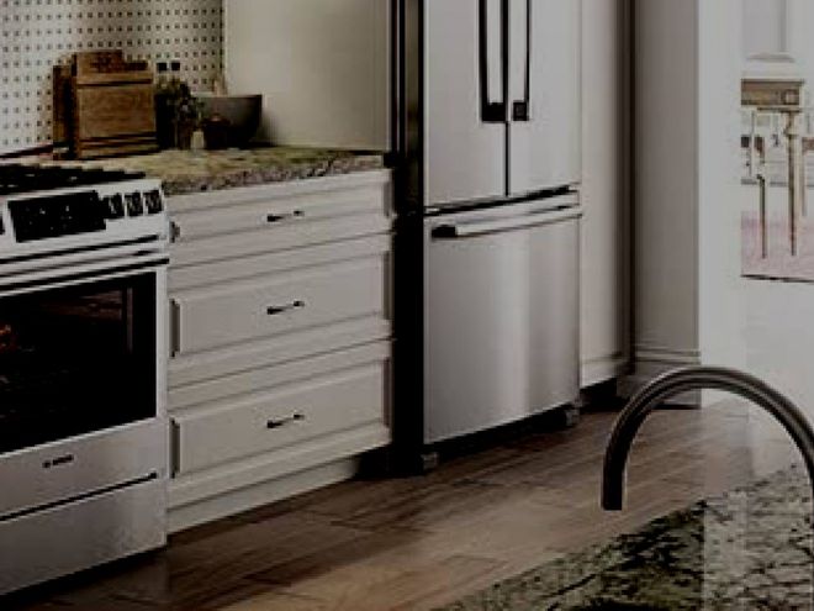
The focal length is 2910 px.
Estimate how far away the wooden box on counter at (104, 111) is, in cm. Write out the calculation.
Endpoints: (106, 49), (106, 157)
Real span ~ 27.5 cm
Span in pixels = 157 - 49 = 108 px
Distance = focal length * real span / span in pixels = 2910 * 27.5 / 108 = 741.0 cm
